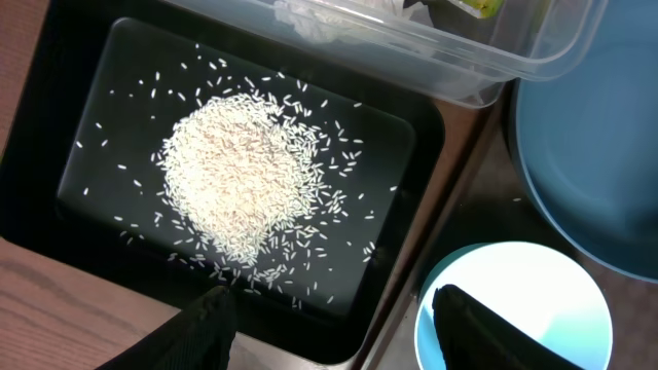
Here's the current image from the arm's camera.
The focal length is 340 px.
Operator: Which side would I find the black tray at pixel (65, 229) on relative to my fingers, left or right? Reply in plain English.
Robot: To reach the black tray at pixel (65, 229), the hand has to go left.
Operator: Report the distance the black tray at pixel (65, 229) lies ahead of the fingertips along the gripper's heading. Roughly is fine. Reply in plain English.
Robot: The fingertips would draw even with the black tray at pixel (65, 229) after a forward move of 6 inches.
